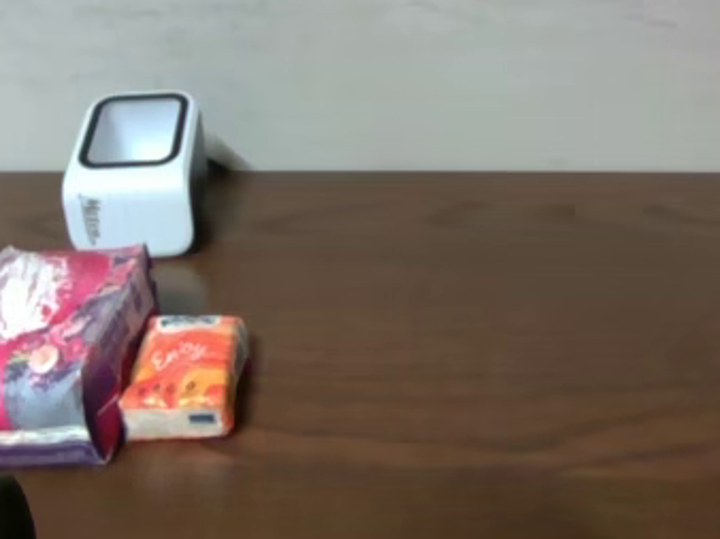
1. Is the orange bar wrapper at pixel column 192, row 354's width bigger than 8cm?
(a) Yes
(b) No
(b) No
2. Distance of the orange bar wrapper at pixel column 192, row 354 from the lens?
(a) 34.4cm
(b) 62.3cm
(a) 34.4cm
